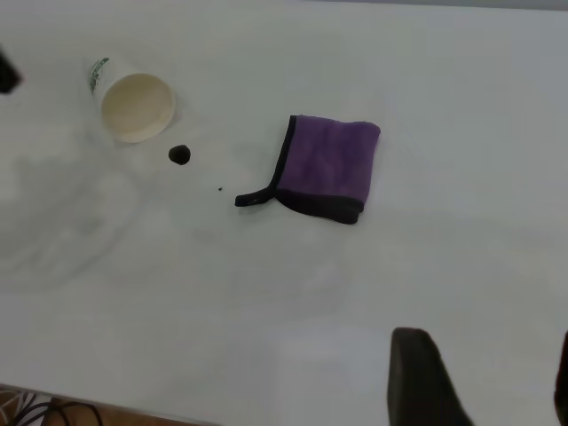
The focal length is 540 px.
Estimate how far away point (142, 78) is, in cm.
63.7
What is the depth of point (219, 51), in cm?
73.0
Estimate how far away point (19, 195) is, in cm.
62.7
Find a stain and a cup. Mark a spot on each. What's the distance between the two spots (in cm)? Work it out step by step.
Stain: pixel (178, 154), depth ~ 63.7 cm
Cup: pixel (133, 105), depth ~ 65.9 cm
Gap across the image ~ 8.6 cm
Depth gap = 65.9 - 63.7 = 2.2 cm
Distance = sqrt(gap across the image**2 + depth gap**2) = sqrt(8.6**2 + 2.2**2) = 8.9 cm
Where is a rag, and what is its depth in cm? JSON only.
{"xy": [327, 168], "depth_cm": 58.9}
